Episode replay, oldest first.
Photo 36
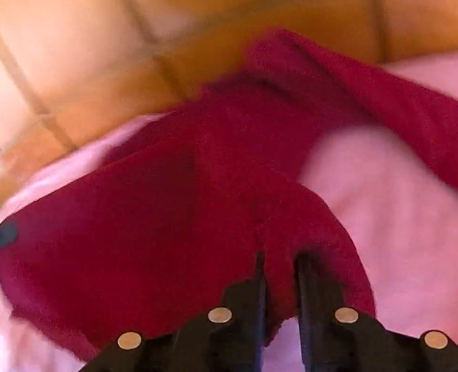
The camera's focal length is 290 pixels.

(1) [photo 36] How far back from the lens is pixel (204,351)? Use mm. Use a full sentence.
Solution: The distance from the camera to pixel (204,351) comes out to 63 millimetres.
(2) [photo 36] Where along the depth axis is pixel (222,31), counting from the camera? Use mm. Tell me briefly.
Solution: Pixel (222,31) sits 477 millimetres from the camera.
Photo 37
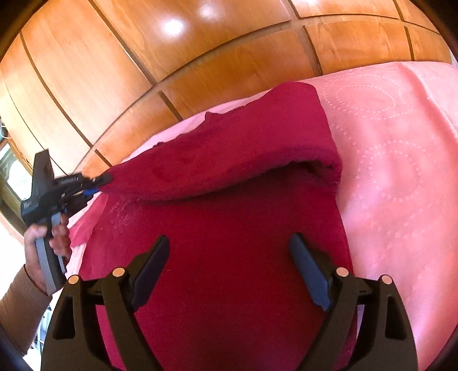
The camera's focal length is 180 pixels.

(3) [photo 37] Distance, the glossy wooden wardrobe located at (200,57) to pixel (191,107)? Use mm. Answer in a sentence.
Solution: Measured in 3D, the distance from the glossy wooden wardrobe located at (200,57) to pixel (191,107) is 139 millimetres.
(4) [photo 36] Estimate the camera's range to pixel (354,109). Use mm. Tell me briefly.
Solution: The camera sees pixel (354,109) at a depth of 287 millimetres.
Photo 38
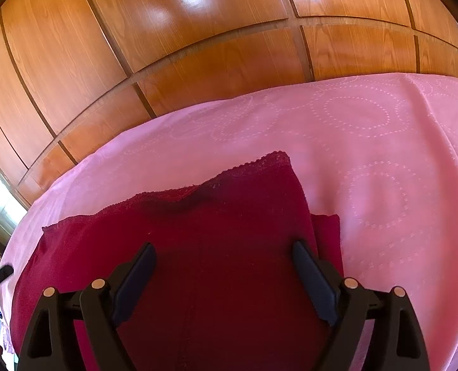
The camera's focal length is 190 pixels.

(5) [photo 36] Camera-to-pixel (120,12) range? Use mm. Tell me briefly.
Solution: Pixel (120,12) sits 468 millimetres from the camera.
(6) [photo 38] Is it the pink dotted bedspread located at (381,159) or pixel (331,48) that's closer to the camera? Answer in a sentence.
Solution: When the pink dotted bedspread located at (381,159) and pixel (331,48) are compared by distance to the camera, the closer is the pink dotted bedspread located at (381,159).
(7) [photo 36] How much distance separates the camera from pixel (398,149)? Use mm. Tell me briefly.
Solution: Pixel (398,149) appears at a camera distance of 251 millimetres.
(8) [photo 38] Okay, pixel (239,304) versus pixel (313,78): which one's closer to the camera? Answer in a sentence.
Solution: Out of pixel (239,304) and pixel (313,78), closest to the camera is pixel (239,304).
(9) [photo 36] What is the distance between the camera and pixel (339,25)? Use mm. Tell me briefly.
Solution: Looking through the camera, pixel (339,25) is about 425 millimetres away.
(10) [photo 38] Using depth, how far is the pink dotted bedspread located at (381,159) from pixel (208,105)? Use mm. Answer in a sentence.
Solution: distance from the pink dotted bedspread located at (381,159) to pixel (208,105) is roughly 335 millimetres
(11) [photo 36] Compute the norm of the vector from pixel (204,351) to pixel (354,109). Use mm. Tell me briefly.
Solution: Straight-line distance, pixel (204,351) to pixel (354,109): 290 millimetres.
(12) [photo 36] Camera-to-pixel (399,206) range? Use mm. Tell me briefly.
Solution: The photo places pixel (399,206) at a depth of 214 millimetres.
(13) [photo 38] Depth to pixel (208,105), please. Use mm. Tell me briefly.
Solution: Pixel (208,105) has a depth from the camera of 387 millimetres.
